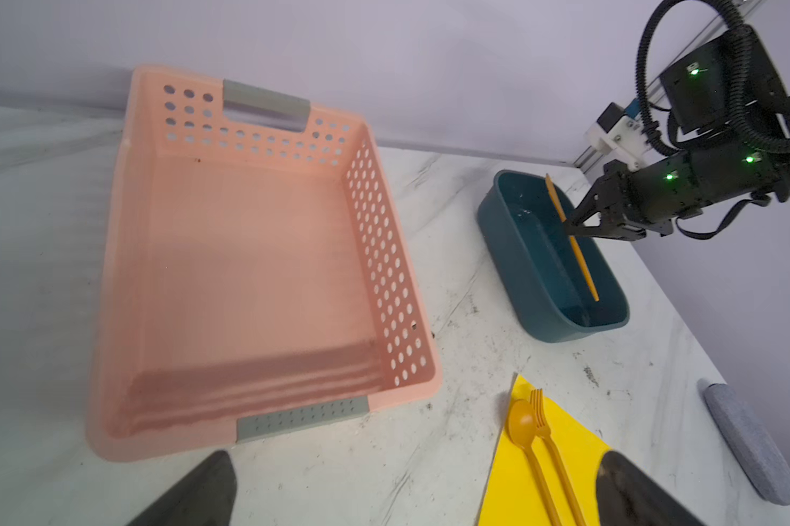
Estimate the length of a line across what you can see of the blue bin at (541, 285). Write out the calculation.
Actual size: about 25.4 cm
Edges: (512, 171), (584, 337)
Size in the image = sqrt((584 - 512)^2 + (337 - 171)^2) = 181 px
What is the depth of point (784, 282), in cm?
62.0
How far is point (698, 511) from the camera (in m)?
0.45
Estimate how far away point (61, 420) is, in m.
0.23
